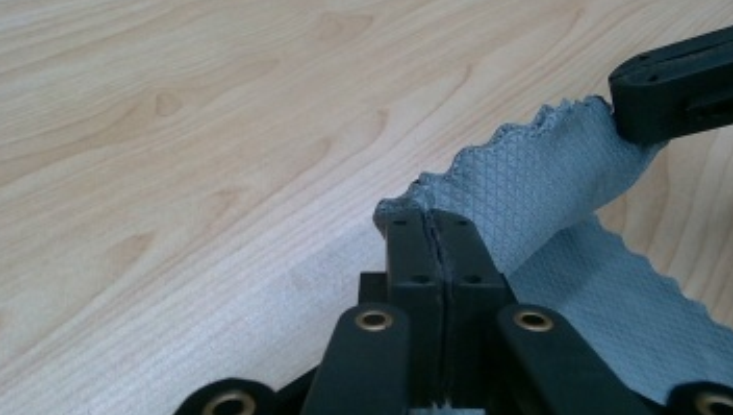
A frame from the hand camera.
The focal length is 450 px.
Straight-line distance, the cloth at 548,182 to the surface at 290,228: 10 centimetres.
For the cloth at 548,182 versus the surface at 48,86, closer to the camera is the cloth at 548,182.
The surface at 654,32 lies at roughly 29 centimetres from the camera.
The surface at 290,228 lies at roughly 18 centimetres from the camera.
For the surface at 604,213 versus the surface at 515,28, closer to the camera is the surface at 604,213.
